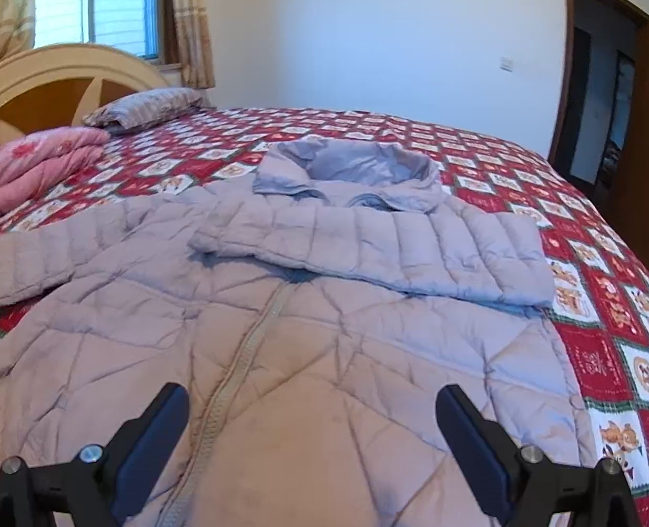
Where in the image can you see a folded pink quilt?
(22, 167)

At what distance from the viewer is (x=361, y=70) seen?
1906 millimetres

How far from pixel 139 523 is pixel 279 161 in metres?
0.46

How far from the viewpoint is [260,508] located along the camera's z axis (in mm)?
115

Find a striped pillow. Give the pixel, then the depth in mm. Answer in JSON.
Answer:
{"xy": [146, 105], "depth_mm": 1147}

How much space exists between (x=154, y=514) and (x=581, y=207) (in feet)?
2.99

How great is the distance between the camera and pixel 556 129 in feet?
5.72

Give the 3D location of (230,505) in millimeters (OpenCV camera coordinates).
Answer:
(-44, 114, 116)

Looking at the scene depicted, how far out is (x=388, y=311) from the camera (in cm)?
23.4

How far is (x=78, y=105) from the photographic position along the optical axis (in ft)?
3.39

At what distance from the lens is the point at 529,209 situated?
0.53m

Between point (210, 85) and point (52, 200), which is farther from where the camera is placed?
point (210, 85)

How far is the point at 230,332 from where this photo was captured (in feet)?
0.70

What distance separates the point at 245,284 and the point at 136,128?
4.185 feet

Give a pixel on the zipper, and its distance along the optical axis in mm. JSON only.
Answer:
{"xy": [227, 390], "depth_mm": 174}

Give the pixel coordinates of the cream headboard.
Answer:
(72,65)

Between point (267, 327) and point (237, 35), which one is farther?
point (237, 35)

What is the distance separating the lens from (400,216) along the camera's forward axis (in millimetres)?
381

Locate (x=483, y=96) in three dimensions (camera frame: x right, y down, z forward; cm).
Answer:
(108.2, -116.4, 180.5)

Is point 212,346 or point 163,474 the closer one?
point 163,474

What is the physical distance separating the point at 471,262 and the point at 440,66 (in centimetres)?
208.0
